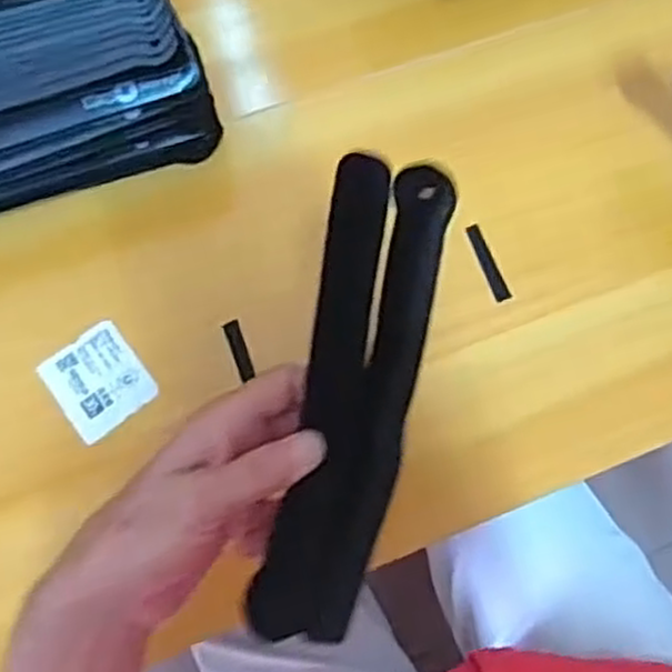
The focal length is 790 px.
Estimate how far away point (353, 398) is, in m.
0.330
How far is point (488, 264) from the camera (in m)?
0.496
